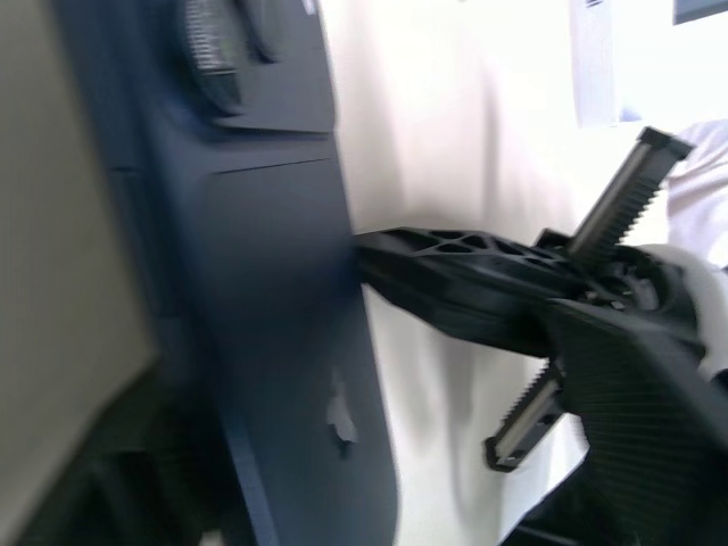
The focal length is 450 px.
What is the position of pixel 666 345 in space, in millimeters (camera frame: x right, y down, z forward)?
(48, 11, 71)

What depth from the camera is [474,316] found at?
12.9 centimetres

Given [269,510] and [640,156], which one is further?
[640,156]

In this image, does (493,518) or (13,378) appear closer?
(13,378)

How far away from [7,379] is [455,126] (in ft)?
0.528

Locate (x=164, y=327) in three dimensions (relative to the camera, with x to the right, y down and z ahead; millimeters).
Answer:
(-29, 8, 66)

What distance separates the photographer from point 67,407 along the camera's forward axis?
0.228 feet

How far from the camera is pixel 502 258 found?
131 mm

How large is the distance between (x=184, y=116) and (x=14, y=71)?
2.4cm

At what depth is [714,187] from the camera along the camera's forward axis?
0.855 meters

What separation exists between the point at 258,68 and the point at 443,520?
7.06 inches

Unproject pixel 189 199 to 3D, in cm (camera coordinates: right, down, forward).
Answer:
(-2.5, -1.1, 6.5)

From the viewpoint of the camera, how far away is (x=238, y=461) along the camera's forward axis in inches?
2.63

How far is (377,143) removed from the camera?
138mm

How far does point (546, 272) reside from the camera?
0.135 m

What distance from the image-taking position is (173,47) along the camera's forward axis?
0.061 m

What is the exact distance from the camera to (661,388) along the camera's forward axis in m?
0.065

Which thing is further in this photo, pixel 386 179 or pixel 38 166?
pixel 386 179

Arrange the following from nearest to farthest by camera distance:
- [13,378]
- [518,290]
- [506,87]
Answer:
[13,378]
[518,290]
[506,87]

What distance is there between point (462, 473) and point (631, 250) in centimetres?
11.4

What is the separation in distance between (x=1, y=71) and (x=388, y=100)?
0.340ft

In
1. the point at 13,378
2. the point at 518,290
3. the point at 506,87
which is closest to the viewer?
the point at 13,378

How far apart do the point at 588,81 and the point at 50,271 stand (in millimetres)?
310
